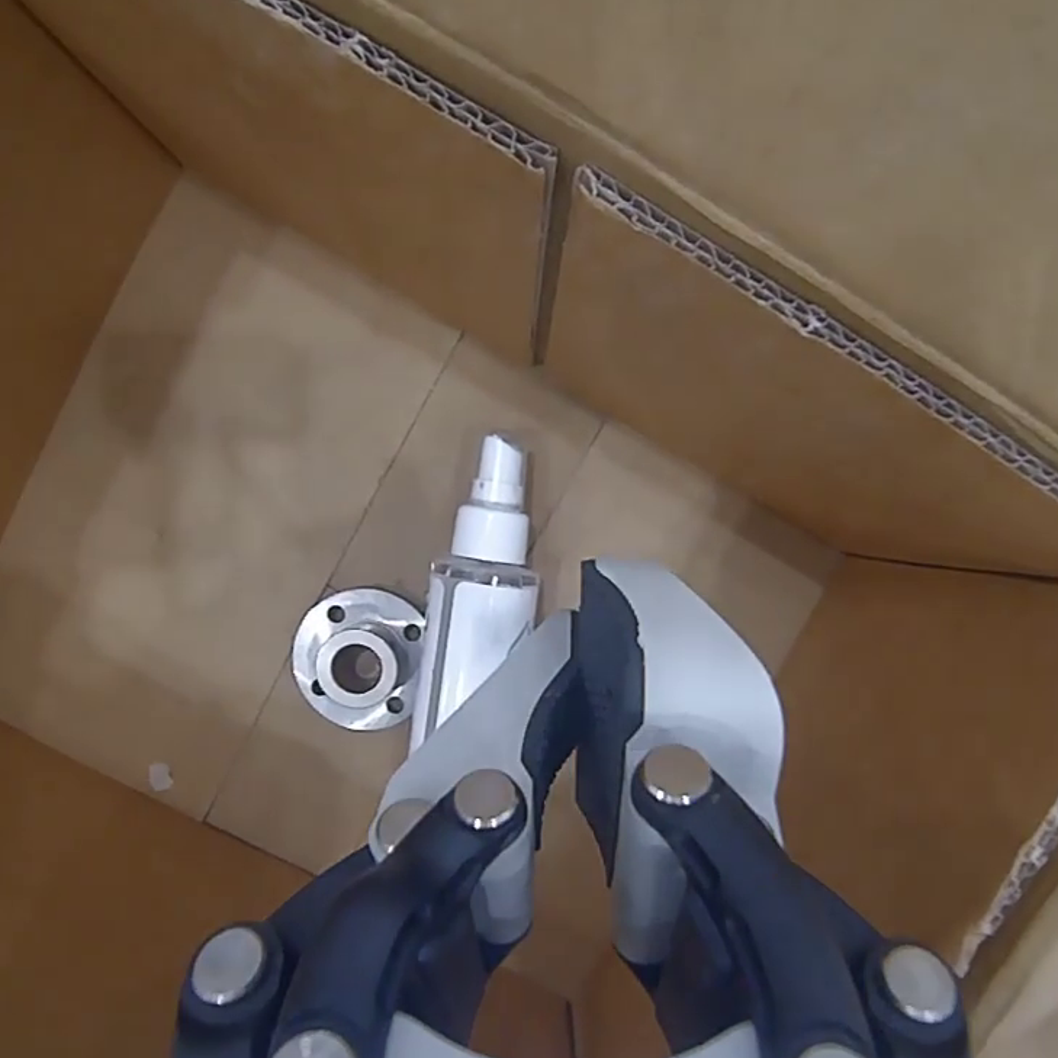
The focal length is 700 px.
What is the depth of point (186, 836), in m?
0.265
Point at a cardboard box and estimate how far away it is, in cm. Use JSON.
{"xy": [1012, 234], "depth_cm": 9.2}
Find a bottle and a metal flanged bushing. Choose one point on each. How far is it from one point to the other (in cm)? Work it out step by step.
Bottle: at (482, 591), depth ≈ 23.6 cm
Metal flanged bushing: at (360, 639), depth ≈ 25.3 cm
Difference across the image ≈ 4.9 cm
Depth difference = 25.3 - 23.6 = 1.7 cm
Total distance = √(difference across the image² + depth difference²) = √(4.9² + 1.7²) = 5.2 cm
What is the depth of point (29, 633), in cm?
26.0
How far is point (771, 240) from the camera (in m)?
0.108
